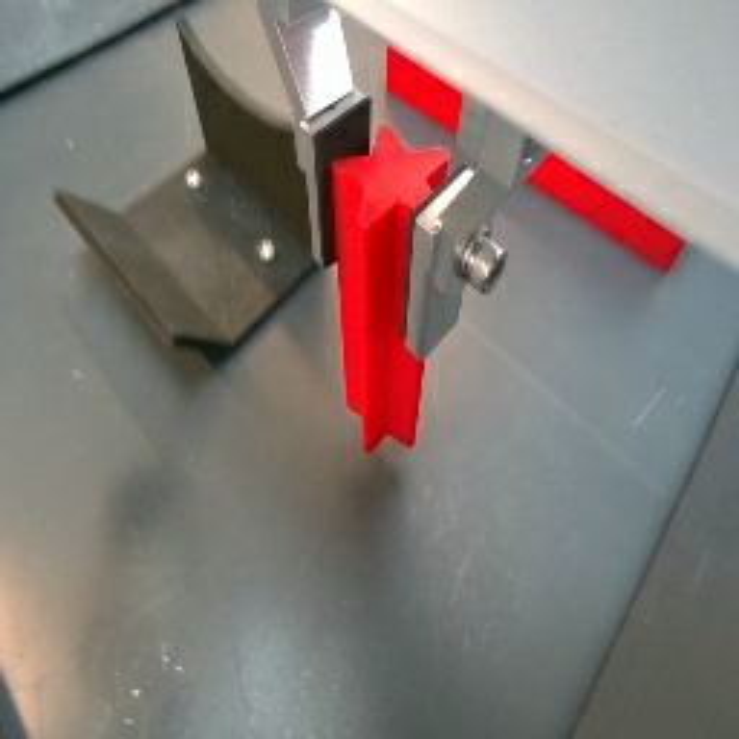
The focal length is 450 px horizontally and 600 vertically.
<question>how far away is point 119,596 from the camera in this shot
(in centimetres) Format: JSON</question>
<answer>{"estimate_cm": 19.6}</answer>
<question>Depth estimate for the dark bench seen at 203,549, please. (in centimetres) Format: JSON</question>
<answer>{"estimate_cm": 20.4}</answer>
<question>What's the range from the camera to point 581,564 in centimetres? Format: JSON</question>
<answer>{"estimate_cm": 20.0}</answer>
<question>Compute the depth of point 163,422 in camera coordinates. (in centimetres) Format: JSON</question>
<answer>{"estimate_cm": 23.3}</answer>
